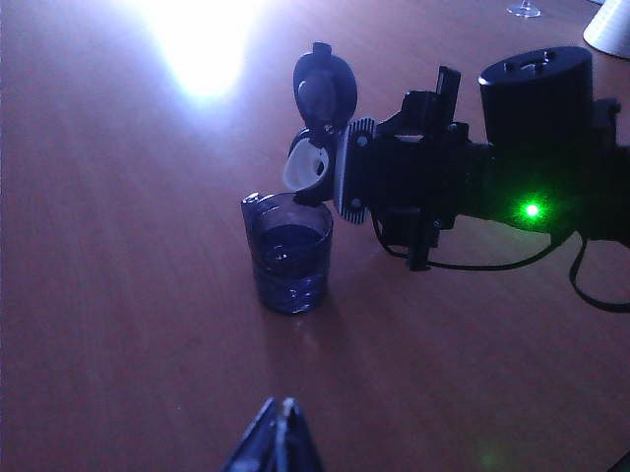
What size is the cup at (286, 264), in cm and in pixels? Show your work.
True size ≈ 11.9 cm
Opposite edges: (286, 193), (286, 314)
Apparent size = 314 − 193 = 121 px
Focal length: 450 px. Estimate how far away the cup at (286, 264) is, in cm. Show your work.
Distance = focal length × true size / apparent size = 450 × 11.9 / 121 = 44.3 cm
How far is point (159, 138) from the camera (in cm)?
66.2
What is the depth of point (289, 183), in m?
0.383
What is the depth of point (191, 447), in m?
0.359
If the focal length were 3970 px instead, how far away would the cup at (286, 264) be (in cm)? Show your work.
Distance = focal length × true size / apparent size = 3970 × 11.9 / 121 = 390.4 cm
